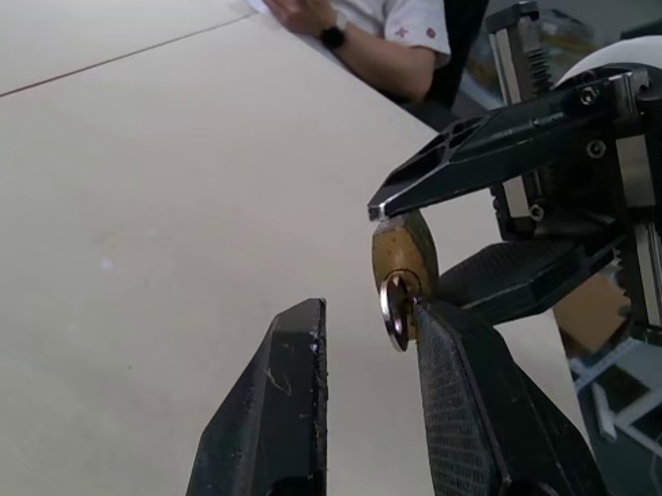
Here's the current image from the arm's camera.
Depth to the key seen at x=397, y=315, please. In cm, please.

The distance between the lens and the key seen at x=397, y=315 is 10.6cm.

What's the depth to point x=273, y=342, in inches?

The depth of point x=273, y=342 is 3.0in.

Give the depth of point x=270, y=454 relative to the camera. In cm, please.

The camera sees point x=270, y=454 at a depth of 5.9cm.

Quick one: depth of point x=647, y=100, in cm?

Along the camera's viewing axis, point x=647, y=100 is 13.0cm out.

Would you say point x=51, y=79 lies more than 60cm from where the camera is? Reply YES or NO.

NO

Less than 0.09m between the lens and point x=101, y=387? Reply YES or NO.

NO

